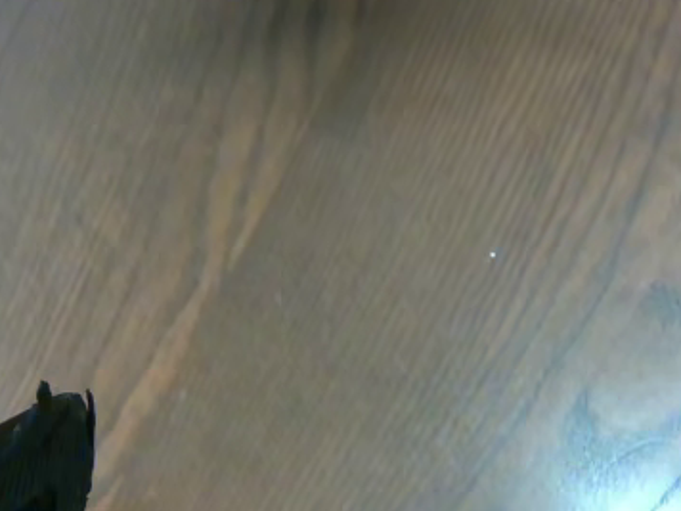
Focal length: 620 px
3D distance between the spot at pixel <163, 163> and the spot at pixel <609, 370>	25 cm
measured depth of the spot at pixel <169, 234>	35 cm
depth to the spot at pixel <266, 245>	33 cm
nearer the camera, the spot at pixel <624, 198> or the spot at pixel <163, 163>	The spot at pixel <624, 198>
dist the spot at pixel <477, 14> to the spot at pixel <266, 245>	16 cm
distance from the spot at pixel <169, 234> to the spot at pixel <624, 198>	24 cm
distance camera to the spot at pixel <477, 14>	28 cm
